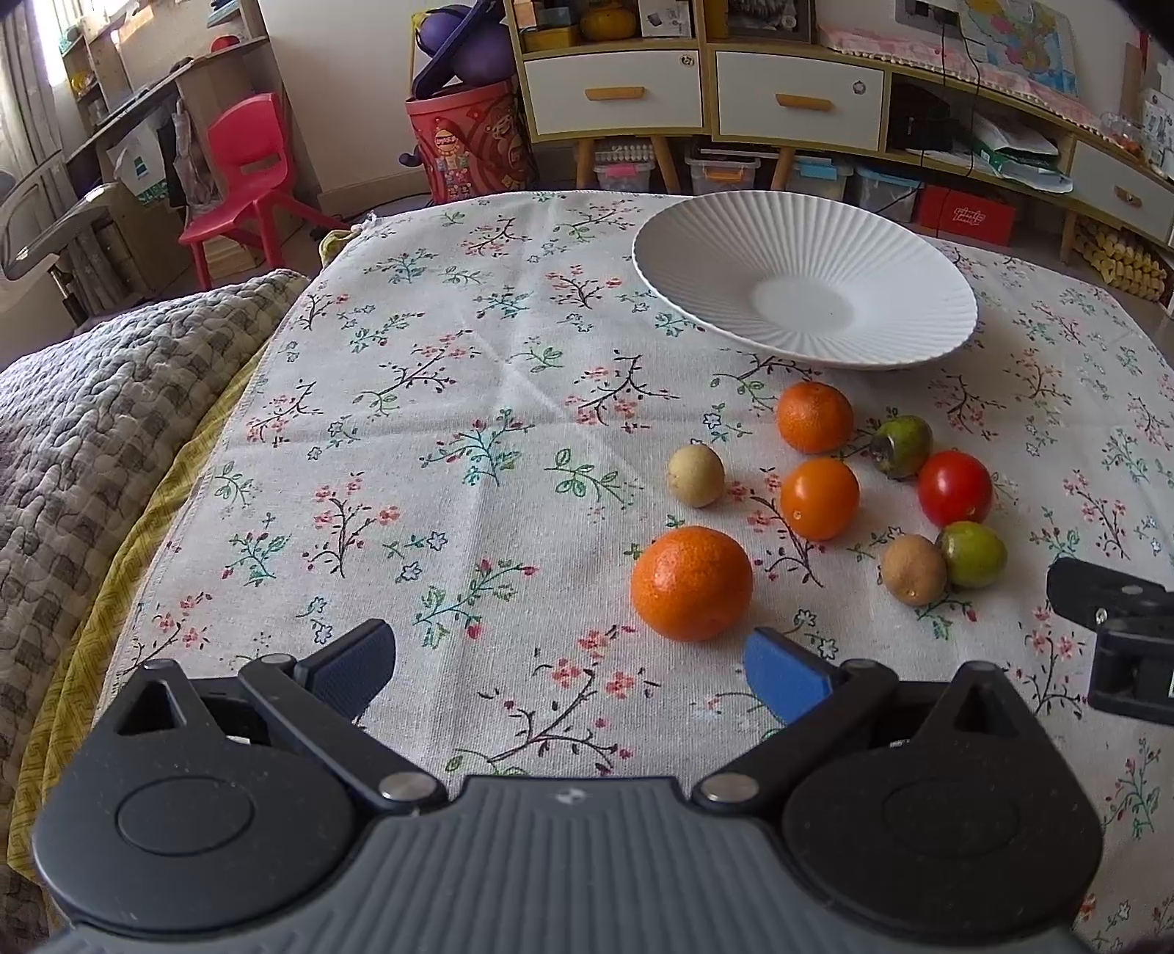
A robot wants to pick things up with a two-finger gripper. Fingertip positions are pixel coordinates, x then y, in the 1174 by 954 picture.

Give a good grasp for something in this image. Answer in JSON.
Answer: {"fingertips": [[845, 548], [1016, 586]]}

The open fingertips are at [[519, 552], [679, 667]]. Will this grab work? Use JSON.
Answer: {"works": false, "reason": "slips"}

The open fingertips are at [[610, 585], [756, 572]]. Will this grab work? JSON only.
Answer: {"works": true}

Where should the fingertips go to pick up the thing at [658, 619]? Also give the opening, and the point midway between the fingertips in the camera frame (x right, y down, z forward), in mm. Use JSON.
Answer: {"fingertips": [[605, 586], [774, 612]], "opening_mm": 64, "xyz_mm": [43, 36, 194]}

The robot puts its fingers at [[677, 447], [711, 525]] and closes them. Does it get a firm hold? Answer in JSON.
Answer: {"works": true}

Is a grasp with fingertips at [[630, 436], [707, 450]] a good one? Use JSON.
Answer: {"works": false, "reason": "slips"}

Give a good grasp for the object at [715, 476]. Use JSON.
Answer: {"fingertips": [[642, 478], [745, 490]]}

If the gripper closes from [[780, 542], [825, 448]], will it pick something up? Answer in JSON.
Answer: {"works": false, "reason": "blocked"}

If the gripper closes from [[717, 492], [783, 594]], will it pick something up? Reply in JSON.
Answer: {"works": false, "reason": "misses"}

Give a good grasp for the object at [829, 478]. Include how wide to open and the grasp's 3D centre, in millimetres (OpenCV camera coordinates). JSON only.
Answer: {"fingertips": [[757, 486], [872, 536]], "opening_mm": 55, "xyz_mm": [103, 4, 214]}

